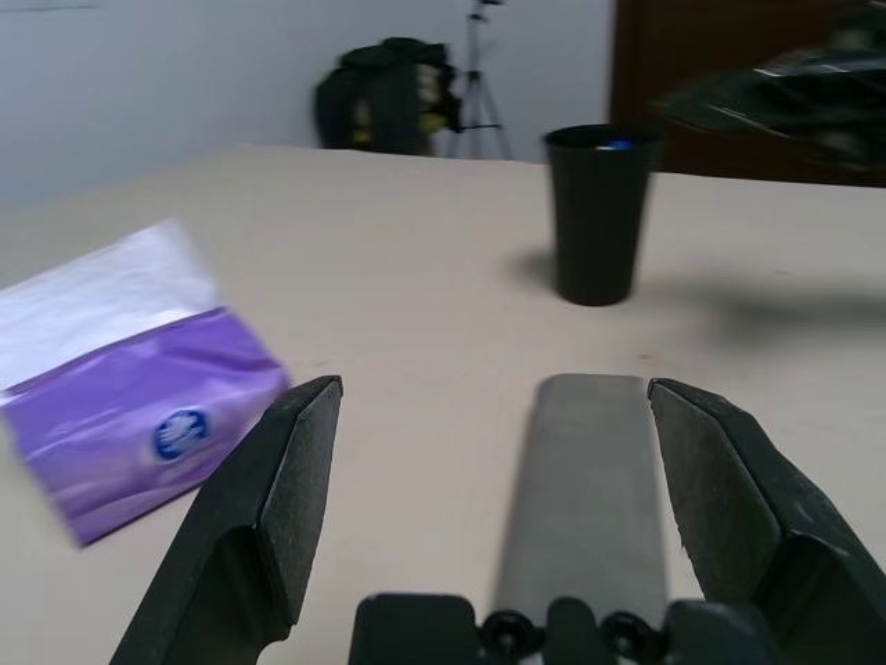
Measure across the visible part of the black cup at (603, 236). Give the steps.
Real size ≈ 13.2 cm
Endpoints: (603, 125), (603, 305)
Apparent size = 305 − 125 = 180 px
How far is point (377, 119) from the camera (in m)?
1.57
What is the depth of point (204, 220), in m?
0.67
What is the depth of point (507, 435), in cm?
28.9
